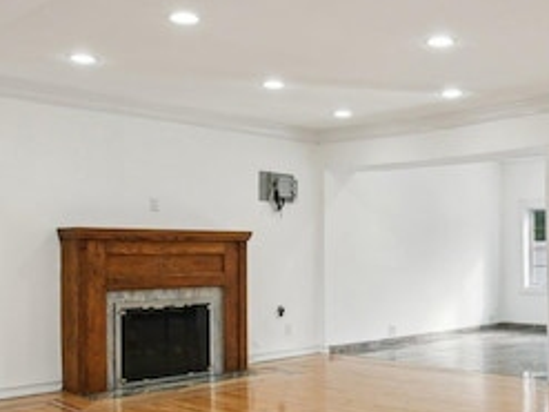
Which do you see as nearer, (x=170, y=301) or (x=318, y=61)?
(x=318, y=61)

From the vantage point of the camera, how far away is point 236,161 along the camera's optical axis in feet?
25.6

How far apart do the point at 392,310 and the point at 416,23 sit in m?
5.41

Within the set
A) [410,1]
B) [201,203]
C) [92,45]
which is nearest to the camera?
[410,1]

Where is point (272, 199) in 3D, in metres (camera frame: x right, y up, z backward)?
(0.01, 0.06, -8.04)

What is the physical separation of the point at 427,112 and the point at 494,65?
190 cm

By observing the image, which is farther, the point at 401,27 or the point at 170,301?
the point at 170,301

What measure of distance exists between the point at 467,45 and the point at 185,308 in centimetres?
370

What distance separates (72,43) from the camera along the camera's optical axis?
5.15m

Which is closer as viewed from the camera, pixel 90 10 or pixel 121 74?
pixel 90 10

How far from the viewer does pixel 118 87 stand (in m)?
6.50

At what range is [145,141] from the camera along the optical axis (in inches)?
282

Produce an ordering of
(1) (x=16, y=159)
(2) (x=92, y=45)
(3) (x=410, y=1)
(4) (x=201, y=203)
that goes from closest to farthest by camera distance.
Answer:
(3) (x=410, y=1)
(2) (x=92, y=45)
(1) (x=16, y=159)
(4) (x=201, y=203)

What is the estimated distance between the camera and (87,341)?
6204 millimetres

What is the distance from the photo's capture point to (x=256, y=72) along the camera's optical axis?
580 cm

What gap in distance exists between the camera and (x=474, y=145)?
6.99 m

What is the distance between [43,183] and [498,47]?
397 cm

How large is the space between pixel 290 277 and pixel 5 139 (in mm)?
3318

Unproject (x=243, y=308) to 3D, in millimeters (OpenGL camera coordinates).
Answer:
(-291, -1053, -7300)

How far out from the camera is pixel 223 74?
5.91 m

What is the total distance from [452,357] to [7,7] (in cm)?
594

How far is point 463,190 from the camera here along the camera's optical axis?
403 inches

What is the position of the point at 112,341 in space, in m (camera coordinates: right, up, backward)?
(-1.39, -1.20, -6.42)
